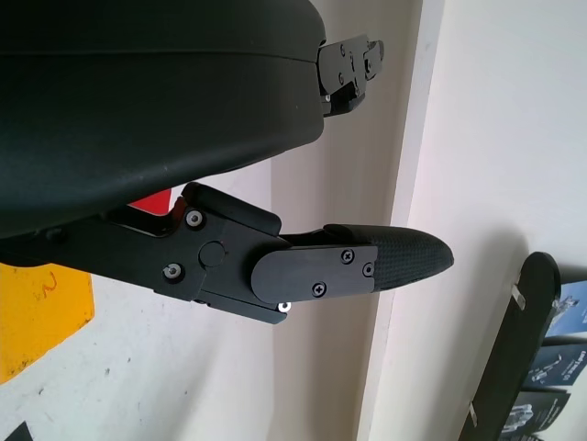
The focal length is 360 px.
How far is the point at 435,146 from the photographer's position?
1.543 ft

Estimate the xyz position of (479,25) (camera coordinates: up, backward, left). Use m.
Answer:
(0.225, -0.418, -0.219)

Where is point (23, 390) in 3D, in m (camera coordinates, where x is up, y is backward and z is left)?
(-0.089, -0.184, 0.139)

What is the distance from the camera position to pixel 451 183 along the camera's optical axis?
48.6cm

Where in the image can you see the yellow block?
(41,313)

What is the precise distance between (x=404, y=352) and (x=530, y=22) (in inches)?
19.70

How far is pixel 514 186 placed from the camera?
18.86 inches

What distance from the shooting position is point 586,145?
45.3 cm

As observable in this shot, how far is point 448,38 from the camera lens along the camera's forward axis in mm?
426

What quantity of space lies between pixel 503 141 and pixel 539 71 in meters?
0.087

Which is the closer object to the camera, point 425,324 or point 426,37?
point 426,37

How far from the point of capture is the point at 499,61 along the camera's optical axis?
43.1 centimetres

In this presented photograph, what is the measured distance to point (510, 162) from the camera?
1.527ft

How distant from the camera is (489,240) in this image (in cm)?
51.0

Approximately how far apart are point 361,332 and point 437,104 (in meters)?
0.379

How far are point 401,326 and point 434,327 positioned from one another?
0.053 m
